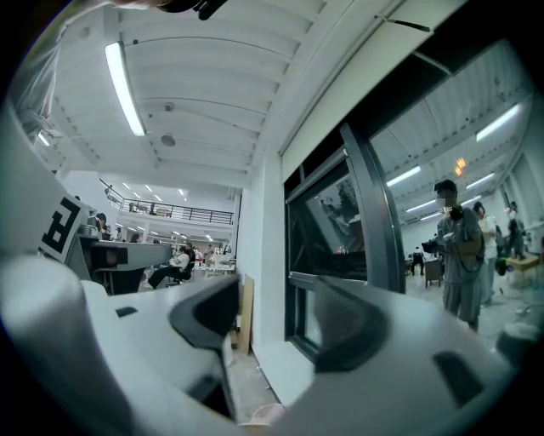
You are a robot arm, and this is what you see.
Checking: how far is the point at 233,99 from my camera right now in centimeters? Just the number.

108

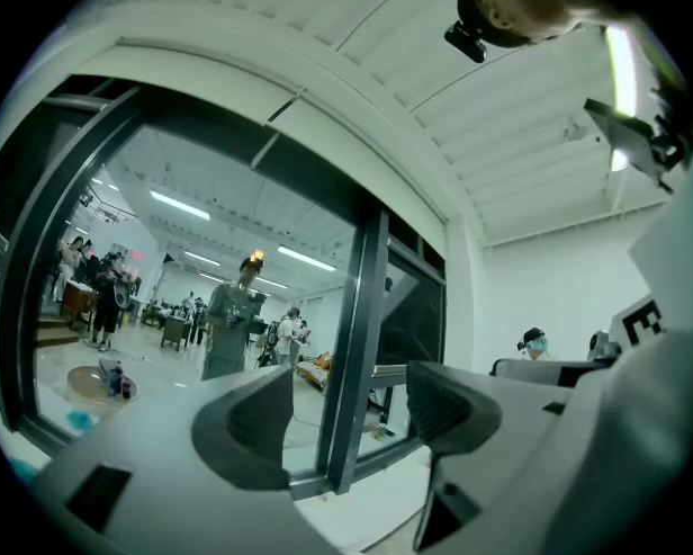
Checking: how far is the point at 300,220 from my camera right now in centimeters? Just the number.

252

